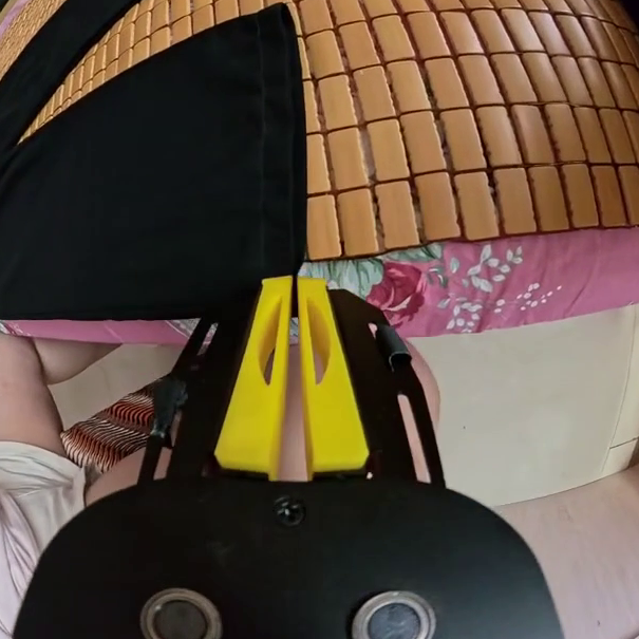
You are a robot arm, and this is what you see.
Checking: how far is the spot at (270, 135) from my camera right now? 17.1 cm
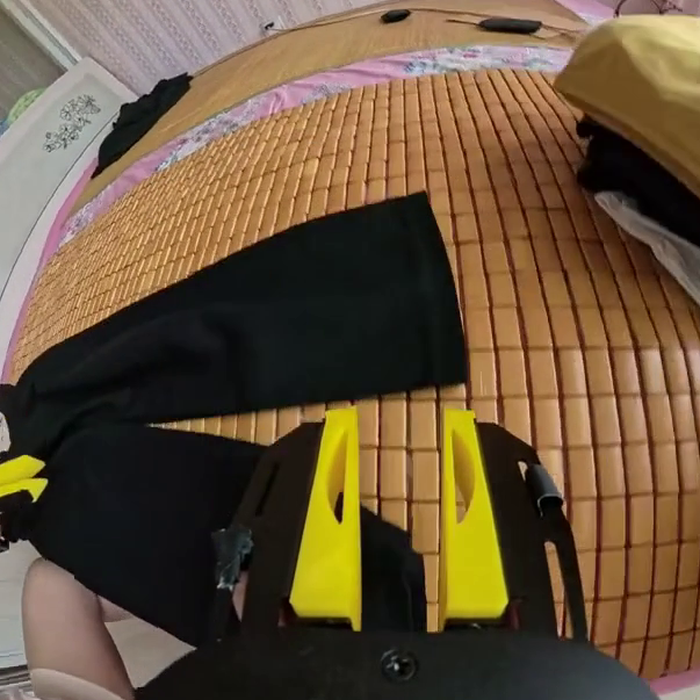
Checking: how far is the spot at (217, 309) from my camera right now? 40.1 cm
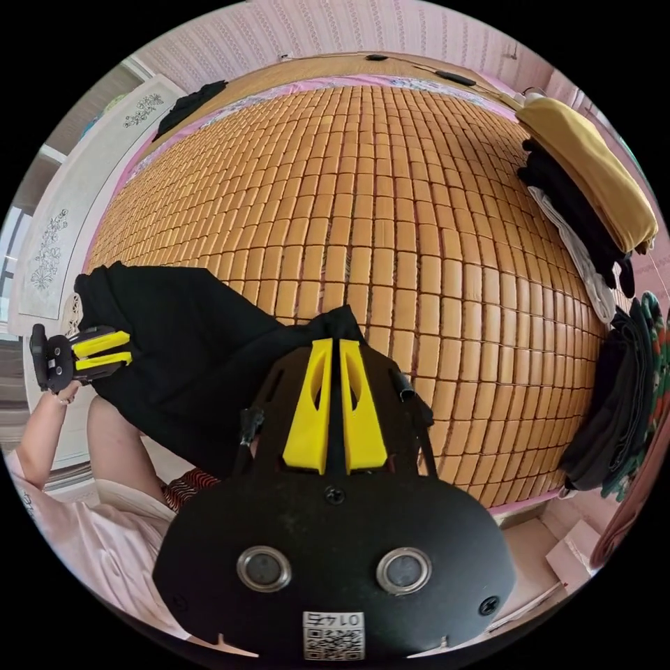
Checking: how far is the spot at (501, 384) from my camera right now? 16.8 cm
